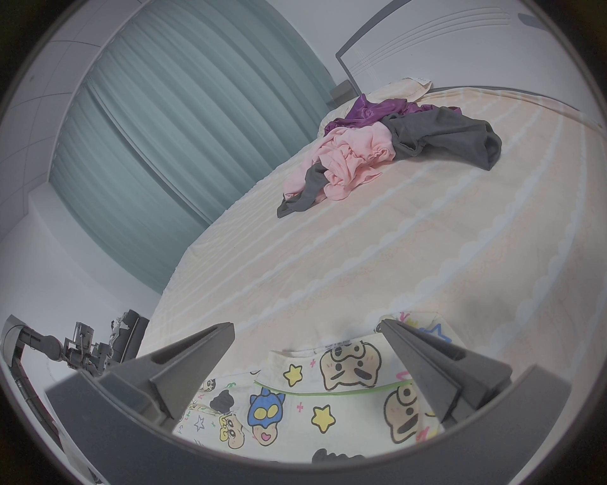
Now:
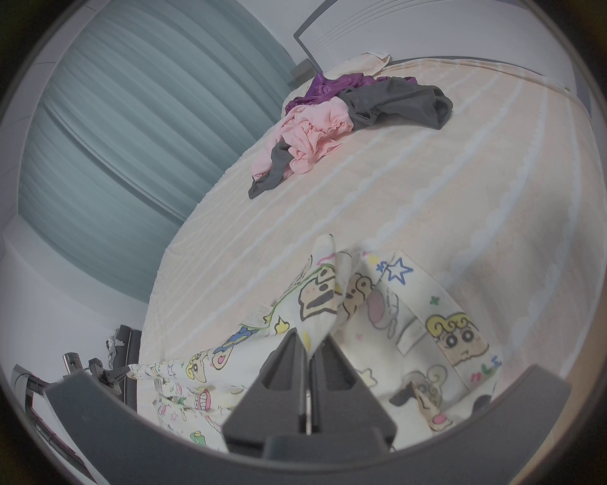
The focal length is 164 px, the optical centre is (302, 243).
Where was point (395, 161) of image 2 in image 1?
[441, 202]
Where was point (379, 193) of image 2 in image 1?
[422, 238]
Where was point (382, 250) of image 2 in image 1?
[420, 312]
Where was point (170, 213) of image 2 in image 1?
[198, 214]
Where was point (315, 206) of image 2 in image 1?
[347, 241]
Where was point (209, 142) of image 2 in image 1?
[245, 152]
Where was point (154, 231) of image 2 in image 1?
[179, 228]
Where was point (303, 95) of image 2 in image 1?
[343, 116]
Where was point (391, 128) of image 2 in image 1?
[437, 162]
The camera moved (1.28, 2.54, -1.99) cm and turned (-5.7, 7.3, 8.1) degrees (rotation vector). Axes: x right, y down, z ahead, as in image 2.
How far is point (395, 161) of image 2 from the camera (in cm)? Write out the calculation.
Match in image 1: (441, 202)
Lens distortion: too large to triangulate
Estimated depth: about 20.3 cm
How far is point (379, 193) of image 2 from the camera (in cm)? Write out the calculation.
Match in image 1: (422, 238)
Lens distortion: too large to triangulate
Estimated depth: about 19.5 cm
